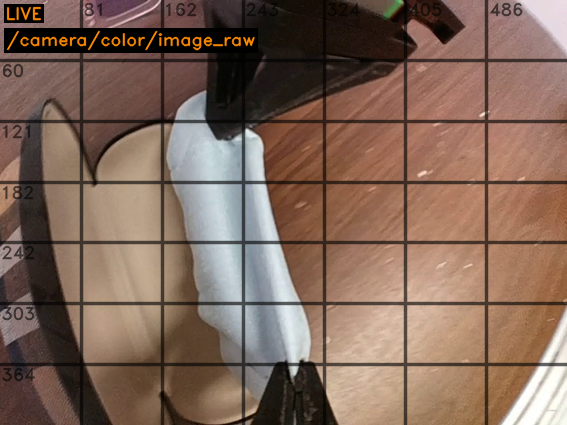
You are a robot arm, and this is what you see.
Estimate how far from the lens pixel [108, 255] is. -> Pixel [108, 255] sits about 12.3 centimetres away.
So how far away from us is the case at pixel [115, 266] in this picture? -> 12.5 centimetres from the camera.
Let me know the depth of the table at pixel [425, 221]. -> The depth is 17.5 centimetres.
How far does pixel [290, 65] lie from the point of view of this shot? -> Roughly 6.9 centimetres.
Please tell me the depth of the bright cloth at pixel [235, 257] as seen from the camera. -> The bright cloth at pixel [235, 257] sits about 11.2 centimetres away.
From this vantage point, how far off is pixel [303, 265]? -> 15.8 centimetres, roughly.
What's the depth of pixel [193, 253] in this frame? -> That's 12.4 centimetres.
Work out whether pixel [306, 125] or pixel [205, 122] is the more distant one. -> pixel [306, 125]
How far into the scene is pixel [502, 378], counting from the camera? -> Looks like 15.7 centimetres.
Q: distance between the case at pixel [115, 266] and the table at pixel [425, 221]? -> About 17.7 centimetres apart.
